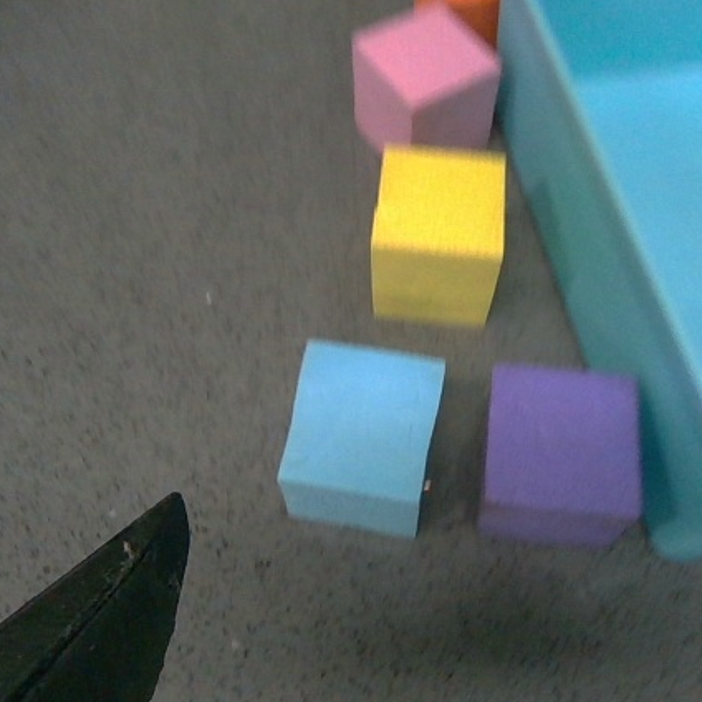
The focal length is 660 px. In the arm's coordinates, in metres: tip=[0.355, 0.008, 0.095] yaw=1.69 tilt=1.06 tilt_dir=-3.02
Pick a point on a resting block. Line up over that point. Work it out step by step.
Resting block: at (423, 70)
Where the gripper would land: (411, 662)
Error right in the image ≈ 0.005 m
Error up in the image ≈ 0.269 m
Image right, in the arm's axes = (cos(yaw), sin(yaw)) = (cos(1.69), sin(1.69)) = (-0.119, 0.993)
Image up, in the arm's axes = (-sin(yaw), cos(yaw)) = (-0.993, -0.119)
Move = error right · image right + error up · image up = 0.005 · (-0.119, 0.993) + 0.269 · (-0.993, -0.119) = (-0.268, -0.027) m
Goal = tip + move = (0.355, 0.008) + (-0.268, -0.027) = (0.087, -0.019) m
Distance to move = √((-0.268)² + (-0.027)²) = 0.269 m
Lined up before moving (within 0.02 m)? 0.269 ≥ 0.02, so no
